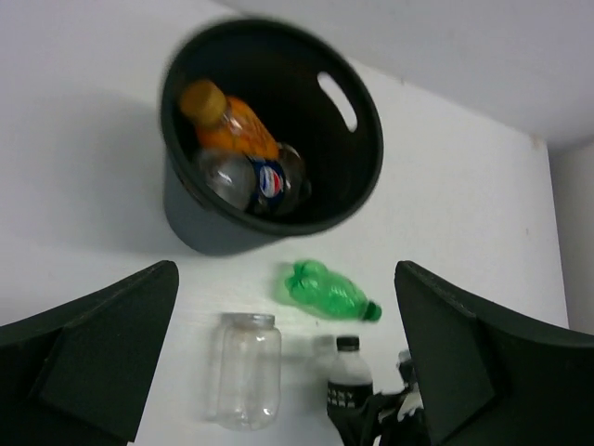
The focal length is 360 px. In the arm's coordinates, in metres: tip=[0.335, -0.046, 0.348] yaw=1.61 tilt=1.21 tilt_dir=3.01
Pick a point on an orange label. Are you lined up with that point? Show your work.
Orange label: at (244, 135)
Where the gripper would land, going straight down: (180, 313)
Error right in the picture: about 0.023 m
Error up in the picture: about 0.155 m
Picture right, in the arm's axes = (cos(yaw), sin(yaw)) = (cos(1.61), sin(1.61)) = (-0.039, 0.999)
Picture up, in the arm's axes = (-sin(yaw), cos(yaw)) = (-0.999, -0.039)
Move = error right * picture right + error up * picture up = 0.023 * (-0.039, 0.999) + 0.155 * (-0.999, -0.039) = (-0.156, 0.017) m
New position = tip + move = (0.335, -0.046) + (-0.156, 0.017) = (0.179, -0.029) m
Distance to move = sqrt((-0.156)^2 + 0.017^2) = 0.157 m
Lined up (within 0.02 m)? 0.157 >= 0.02, so no
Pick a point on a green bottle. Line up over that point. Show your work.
Green bottle: at (316, 287)
Where the gripper would land, going straight down: (180, 313)
Error right in the picture: about 0.165 m
Error up in the picture: about 0.035 m
Picture right, in the arm's axes = (cos(yaw), sin(yaw)) = (cos(1.61), sin(1.61)) = (-0.039, 0.999)
Picture up, in the arm's axes = (-sin(yaw), cos(yaw)) = (-0.999, -0.039)
Move = error right * picture right + error up * picture up = 0.165 * (-0.039, 0.999) + 0.035 * (-0.999, -0.039) = (-0.041, 0.163) m
New position = tip + move = (0.335, -0.046) + (-0.041, 0.163) = (0.294, 0.117) m
Distance to move = sqrt((-0.041)^2 + 0.163^2) = 0.168 m
Already lined up (within 0.02 m)? 0.168 >= 0.02, so no
